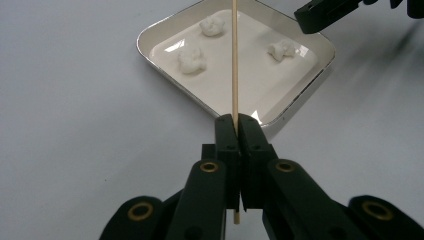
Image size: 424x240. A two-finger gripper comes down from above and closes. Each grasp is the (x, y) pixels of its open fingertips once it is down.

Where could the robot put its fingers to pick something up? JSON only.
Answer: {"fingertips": [[165, 59], [219, 74]]}

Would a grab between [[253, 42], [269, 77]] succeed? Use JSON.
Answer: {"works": false, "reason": "slips"}

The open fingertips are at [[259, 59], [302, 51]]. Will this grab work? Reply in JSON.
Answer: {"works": true}

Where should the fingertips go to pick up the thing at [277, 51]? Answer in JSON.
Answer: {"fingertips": [[268, 43], [292, 66]]}

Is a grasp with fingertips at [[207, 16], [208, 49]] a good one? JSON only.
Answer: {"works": false, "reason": "blocked"}

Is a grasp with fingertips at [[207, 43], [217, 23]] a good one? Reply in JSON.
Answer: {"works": true}

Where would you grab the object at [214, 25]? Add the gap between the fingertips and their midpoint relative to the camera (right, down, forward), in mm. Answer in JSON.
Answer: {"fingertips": [[190, 36], [234, 30]], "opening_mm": 49, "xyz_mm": [0, -93, 234]}

